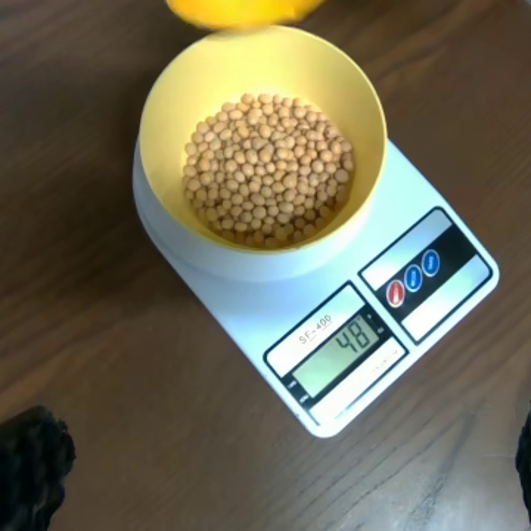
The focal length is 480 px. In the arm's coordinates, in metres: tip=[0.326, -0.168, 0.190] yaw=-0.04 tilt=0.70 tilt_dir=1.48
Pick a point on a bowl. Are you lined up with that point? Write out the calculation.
Bowl: at (266, 61)
Going straight down, the gripper lands at: (280, 403)
Offset right in the picture ≈ -0.012 m
Offset up in the picture ≈ 0.179 m
Picture right, in the arm's axes = (cos(yaw), sin(yaw)) = (cos(-0.04), sin(-0.04)) = (0.999, -0.040)
Picture up, in the arm's axes = (-sin(yaw), cos(yaw)) = (0.040, 0.999)
Move = offset right × picture right + offset up × picture up = -0.012 × (0.999, -0.040) + 0.179 × (0.040, 0.999) = (-0.005, 0.179) m
New position = tip + move = (0.326, -0.168) + (-0.005, 0.179) = (0.321, 0.011) m
Distance to move = √((-0.005)² + 0.179²) = 0.179 m
Lined up (within 0.02 m)? 0.179 ≥ 0.02, so no
